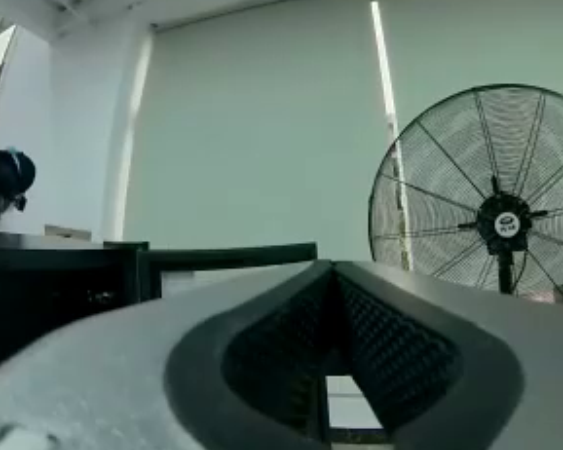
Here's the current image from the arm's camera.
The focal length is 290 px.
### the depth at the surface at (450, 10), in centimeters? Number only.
123.7

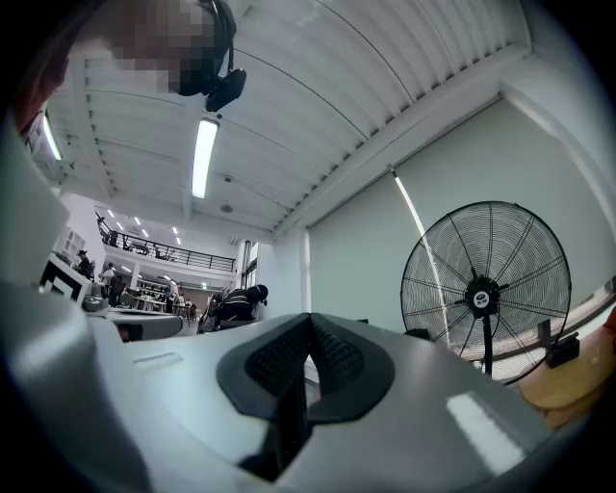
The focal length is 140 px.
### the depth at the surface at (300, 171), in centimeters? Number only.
198.9

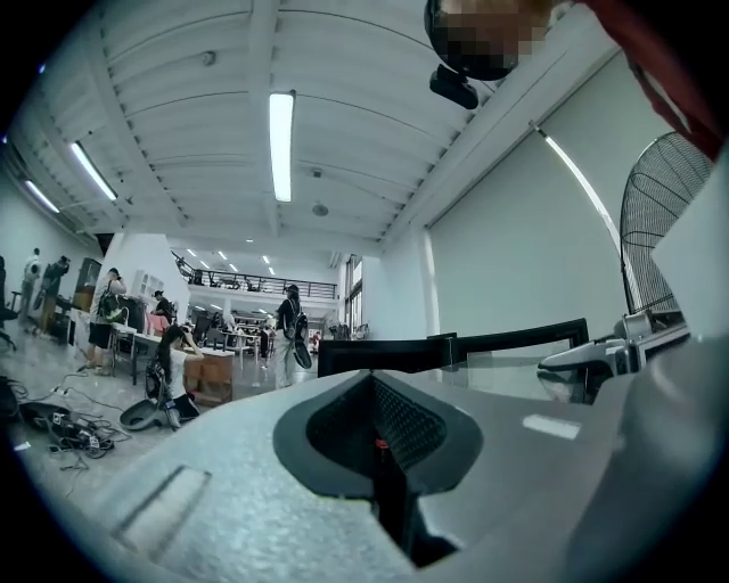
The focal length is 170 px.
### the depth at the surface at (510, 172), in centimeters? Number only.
109.8

